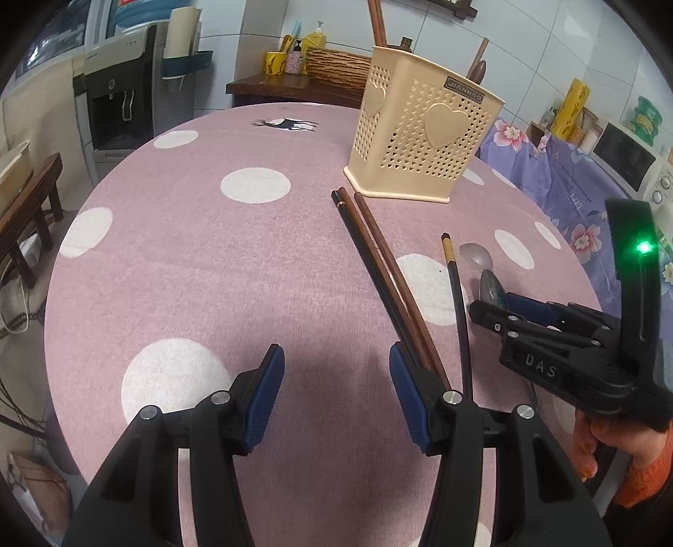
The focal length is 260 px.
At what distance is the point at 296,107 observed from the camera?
0.438 m

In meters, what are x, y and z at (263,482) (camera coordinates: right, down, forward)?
(-0.036, 0.098, 0.094)

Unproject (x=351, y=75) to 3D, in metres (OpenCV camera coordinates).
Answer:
(0.041, -0.623, 0.591)

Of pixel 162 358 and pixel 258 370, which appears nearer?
pixel 258 370

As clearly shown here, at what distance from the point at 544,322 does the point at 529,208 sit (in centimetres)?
38.4

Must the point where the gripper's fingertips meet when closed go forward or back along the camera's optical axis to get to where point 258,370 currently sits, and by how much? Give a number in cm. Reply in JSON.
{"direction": "back", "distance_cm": 3.6}

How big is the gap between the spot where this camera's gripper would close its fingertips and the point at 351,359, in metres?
0.022

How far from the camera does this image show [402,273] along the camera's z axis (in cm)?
20.1

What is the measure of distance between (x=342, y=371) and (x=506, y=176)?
83.9 cm

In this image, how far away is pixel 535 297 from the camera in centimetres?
22.9

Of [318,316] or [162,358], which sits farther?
[318,316]

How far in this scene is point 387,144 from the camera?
213 mm

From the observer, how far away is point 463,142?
0.225 meters

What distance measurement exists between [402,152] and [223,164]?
0.640ft

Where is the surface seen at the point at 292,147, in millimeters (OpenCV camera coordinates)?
(-60, -178, 304)

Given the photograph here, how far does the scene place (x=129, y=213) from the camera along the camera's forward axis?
0.177 m

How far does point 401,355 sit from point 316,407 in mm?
55

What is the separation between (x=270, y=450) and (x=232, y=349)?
0.197 ft

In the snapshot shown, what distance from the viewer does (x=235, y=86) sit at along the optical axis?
0.594 metres

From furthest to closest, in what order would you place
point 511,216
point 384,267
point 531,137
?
point 531,137 → point 511,216 → point 384,267

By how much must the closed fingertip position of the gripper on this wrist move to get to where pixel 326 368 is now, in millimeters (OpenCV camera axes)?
(-6, 14, 10)

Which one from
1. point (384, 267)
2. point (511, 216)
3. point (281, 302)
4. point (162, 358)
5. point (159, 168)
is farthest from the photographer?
point (511, 216)

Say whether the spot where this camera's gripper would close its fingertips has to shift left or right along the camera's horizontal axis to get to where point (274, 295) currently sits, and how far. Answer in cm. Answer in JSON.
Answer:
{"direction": "left", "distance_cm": 4.1}

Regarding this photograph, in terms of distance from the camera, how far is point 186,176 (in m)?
0.224

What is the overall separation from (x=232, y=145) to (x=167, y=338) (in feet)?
0.875

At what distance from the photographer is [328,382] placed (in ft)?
0.446

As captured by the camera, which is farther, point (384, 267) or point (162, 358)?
point (384, 267)
